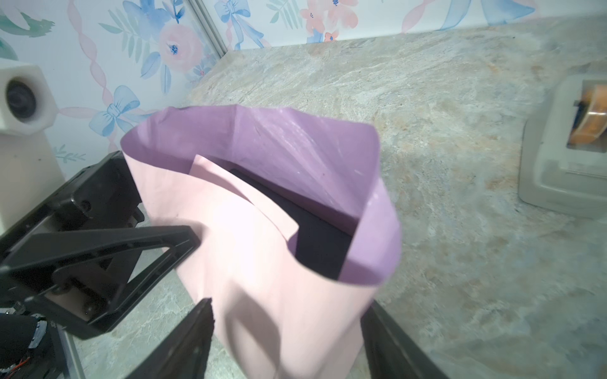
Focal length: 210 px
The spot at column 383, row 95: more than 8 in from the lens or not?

Yes.

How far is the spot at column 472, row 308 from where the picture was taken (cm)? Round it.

18 cm.

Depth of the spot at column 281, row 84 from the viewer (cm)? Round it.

Around 49 cm.

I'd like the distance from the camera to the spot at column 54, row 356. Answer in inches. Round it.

It's about 12 in away.

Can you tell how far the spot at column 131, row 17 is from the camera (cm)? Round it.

Roughly 57 cm.

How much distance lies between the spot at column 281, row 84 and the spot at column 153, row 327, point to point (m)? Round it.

About 0.47 m apart.

